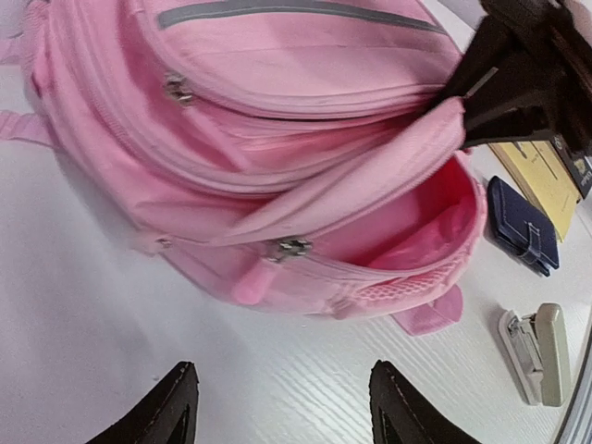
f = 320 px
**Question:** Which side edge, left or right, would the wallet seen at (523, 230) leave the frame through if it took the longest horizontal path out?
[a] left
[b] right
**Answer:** a

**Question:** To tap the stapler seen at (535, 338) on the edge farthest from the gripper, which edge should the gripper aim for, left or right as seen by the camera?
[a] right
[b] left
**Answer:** a

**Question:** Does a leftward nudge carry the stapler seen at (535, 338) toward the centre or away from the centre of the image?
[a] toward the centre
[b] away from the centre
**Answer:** a

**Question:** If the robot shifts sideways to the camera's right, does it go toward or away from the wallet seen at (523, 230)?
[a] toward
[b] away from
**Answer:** a

